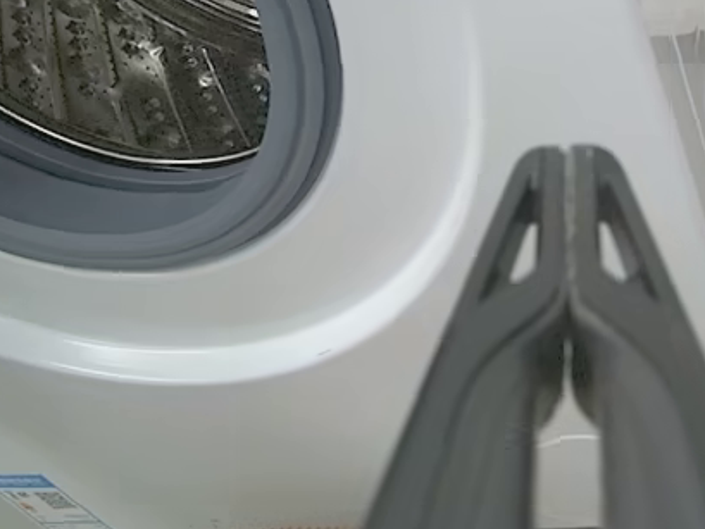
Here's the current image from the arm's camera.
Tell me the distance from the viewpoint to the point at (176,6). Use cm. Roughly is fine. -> 88 cm
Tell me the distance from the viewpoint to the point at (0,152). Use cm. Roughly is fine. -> 59 cm
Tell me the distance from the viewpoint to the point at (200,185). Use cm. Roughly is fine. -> 56 cm
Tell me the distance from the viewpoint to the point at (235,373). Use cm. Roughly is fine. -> 56 cm
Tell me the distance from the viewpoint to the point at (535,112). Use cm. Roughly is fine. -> 35 cm
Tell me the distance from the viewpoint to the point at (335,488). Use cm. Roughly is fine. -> 64 cm
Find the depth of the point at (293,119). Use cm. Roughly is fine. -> 41 cm
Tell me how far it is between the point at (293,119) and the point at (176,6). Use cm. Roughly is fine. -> 52 cm
